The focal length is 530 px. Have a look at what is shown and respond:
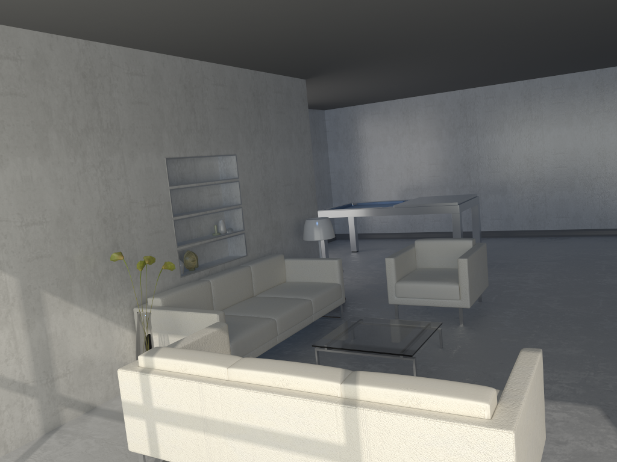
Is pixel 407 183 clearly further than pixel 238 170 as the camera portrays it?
Yes

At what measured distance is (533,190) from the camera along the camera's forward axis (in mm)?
8568

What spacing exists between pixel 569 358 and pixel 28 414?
3.57 m

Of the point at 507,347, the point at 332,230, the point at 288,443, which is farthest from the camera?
the point at 332,230

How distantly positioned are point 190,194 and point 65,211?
145 centimetres

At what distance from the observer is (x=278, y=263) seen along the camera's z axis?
524 cm

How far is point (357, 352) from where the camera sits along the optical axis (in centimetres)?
382

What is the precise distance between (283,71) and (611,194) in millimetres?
5512

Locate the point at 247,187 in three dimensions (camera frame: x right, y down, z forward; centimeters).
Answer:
(-59, -43, 524)

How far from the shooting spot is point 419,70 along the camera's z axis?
6406 mm

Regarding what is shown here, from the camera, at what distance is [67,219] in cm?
351

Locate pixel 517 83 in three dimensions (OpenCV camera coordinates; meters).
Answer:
(3.31, -2.33, 8.44)

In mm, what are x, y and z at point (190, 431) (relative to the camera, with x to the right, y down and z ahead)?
(-546, 931, 2476)

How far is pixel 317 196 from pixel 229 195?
4754mm

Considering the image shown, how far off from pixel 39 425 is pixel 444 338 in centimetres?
299

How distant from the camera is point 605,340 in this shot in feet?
13.1

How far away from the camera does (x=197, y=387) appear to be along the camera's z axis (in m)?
2.41

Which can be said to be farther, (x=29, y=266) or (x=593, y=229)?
(x=593, y=229)

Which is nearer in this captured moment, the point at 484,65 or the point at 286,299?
the point at 286,299

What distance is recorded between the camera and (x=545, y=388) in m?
3.31

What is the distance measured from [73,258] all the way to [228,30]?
6.22ft

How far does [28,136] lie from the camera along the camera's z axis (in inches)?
129

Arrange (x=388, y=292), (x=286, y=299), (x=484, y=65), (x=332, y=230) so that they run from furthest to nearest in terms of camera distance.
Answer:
(x=484, y=65), (x=332, y=230), (x=388, y=292), (x=286, y=299)
